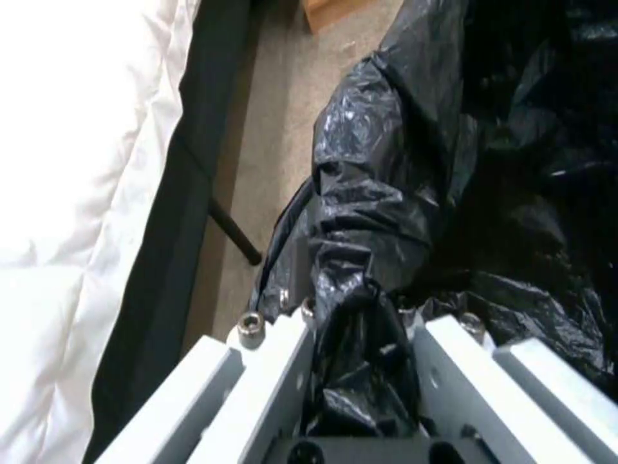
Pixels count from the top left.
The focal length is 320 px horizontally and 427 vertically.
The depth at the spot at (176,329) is 41 centimeters.
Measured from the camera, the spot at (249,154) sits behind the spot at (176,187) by 42 centimeters.
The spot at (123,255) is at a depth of 31 centimeters.
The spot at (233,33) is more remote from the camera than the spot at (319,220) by 61 centimeters.
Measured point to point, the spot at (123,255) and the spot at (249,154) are 60 centimeters apart.
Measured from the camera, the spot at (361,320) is 10 centimeters away.
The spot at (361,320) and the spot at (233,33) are 75 centimeters apart.
